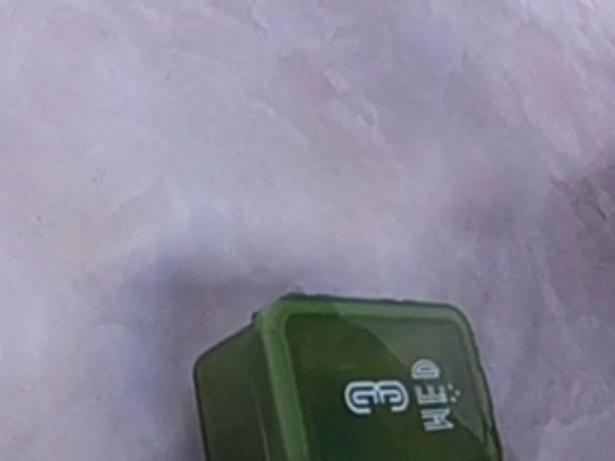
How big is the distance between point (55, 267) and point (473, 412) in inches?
2.60

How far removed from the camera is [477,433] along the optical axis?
0.109m

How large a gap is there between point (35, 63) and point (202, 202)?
3.7 cm

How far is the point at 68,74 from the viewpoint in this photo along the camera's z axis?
0.125 m

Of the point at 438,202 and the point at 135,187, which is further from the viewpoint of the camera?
the point at 438,202

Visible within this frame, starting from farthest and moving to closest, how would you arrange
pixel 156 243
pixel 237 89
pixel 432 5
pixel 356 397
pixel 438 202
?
pixel 432 5, pixel 438 202, pixel 237 89, pixel 156 243, pixel 356 397

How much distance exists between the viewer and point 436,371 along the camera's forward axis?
11.0 cm

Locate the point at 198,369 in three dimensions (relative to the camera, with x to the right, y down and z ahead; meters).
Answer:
(-0.016, 0.020, 0.110)

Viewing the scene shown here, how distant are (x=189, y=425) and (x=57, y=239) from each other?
0.034m

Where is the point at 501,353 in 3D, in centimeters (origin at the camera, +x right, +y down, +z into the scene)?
(4.1, 2.6, 15.9)

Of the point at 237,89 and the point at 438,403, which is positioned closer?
the point at 438,403

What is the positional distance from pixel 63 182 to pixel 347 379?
0.054 metres

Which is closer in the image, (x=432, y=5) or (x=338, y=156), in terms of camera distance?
(x=338, y=156)

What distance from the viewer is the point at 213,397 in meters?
0.105

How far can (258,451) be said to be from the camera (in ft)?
0.308

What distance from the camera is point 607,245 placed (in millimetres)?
206

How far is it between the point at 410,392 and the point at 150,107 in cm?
6.7

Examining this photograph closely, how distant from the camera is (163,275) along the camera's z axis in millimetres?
119

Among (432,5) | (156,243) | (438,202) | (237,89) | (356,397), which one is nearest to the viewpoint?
(356,397)

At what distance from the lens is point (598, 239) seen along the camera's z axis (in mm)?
204

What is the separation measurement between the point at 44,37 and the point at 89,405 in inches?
2.51

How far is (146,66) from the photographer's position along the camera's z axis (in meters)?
0.136

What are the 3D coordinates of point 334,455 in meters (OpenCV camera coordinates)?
(0.003, 0.028, 0.093)
